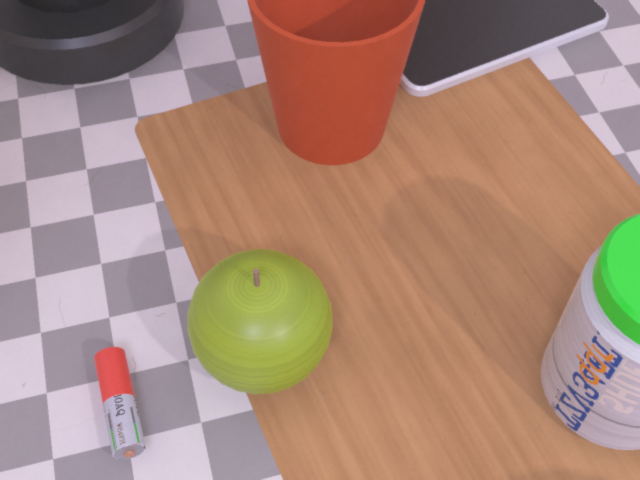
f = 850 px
depth from camera for the battery @ (119, 403)
A) 0.820 m B) 1.799 m C) 0.171 m D) 0.374 m
D)
How far does the camera sit from the cup @ (333, 78)?
A) 0.251 m B) 1.087 m C) 0.409 m D) 0.667 m
C)
How much distance separates the camera from the phone @ (490, 37)?
A) 1.141 m B) 0.528 m
B)
Does pixel (622, 61) appear closer to the camera than pixel (29, 461) in this picture?
A) Yes B) No
B)
Estimate the distance between the camera and pixel (486, 5).
A) 0.546 m B) 0.913 m
A)
How much further away from here is pixel (216, 254) than pixel (293, 280)?
A) 0.077 m B) 0.047 m
A)
